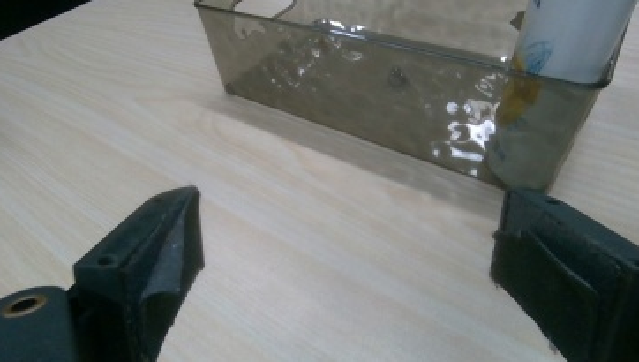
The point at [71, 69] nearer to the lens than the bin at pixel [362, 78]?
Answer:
No.
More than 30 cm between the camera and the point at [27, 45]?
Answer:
Yes.
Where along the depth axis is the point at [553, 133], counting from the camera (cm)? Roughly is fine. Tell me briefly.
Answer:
The range from the camera to the point at [553, 133] is 19 cm.
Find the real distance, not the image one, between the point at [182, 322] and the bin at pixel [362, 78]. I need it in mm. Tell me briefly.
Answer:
The 3D distance between the point at [182, 322] and the bin at pixel [362, 78] comes to 167 mm.
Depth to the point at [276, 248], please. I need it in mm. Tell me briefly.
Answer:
Seen from the camera, the point at [276, 248] lies at a depth of 216 mm.
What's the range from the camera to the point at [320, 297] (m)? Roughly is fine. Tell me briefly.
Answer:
Relative to the camera, the point at [320, 297] sits at a depth of 0.19 m.
